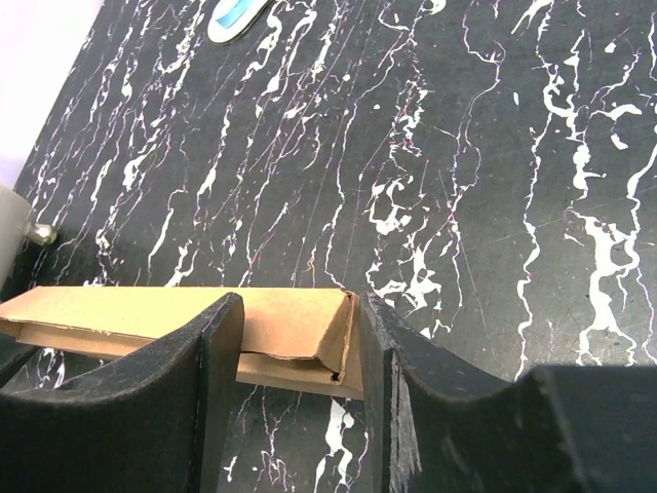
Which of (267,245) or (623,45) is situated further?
(267,245)

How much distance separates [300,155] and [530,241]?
0.631 ft

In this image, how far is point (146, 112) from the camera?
1.674 ft

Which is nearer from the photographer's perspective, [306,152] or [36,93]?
[306,152]

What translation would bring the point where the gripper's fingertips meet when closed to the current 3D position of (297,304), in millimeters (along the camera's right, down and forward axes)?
(-1, 0, 2)

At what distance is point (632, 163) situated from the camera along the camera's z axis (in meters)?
0.246

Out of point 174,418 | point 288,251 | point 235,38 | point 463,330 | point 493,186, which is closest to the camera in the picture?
point 174,418

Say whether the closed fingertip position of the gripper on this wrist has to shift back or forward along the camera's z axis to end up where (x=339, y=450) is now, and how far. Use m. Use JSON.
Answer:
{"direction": "forward", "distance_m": 0.116}

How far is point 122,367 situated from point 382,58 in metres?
0.343

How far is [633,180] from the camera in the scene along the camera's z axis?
0.796ft

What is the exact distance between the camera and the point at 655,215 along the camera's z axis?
23.2cm

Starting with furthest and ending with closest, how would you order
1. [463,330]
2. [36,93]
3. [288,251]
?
[36,93]
[288,251]
[463,330]

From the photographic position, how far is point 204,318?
114mm

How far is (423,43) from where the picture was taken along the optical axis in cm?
35.0

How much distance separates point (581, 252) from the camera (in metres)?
0.242

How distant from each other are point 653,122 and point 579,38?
0.259ft

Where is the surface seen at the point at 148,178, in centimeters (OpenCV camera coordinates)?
(-18.8, -7.1, 46.0)

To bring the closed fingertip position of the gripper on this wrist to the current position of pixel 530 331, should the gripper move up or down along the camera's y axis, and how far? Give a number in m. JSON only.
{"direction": "down", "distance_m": 0.026}

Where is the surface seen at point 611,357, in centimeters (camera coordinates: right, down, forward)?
(13.9, 5.5, 21.8)

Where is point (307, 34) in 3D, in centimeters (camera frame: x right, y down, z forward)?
(-2.0, -20.1, 42.2)

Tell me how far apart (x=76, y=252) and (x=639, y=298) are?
1.636 feet

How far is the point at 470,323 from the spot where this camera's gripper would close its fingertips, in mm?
143

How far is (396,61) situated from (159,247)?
26.4 centimetres

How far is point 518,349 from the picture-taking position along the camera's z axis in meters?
0.239

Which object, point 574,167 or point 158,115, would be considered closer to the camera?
point 574,167

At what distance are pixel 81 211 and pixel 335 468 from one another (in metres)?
0.411

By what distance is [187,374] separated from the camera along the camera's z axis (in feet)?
0.265
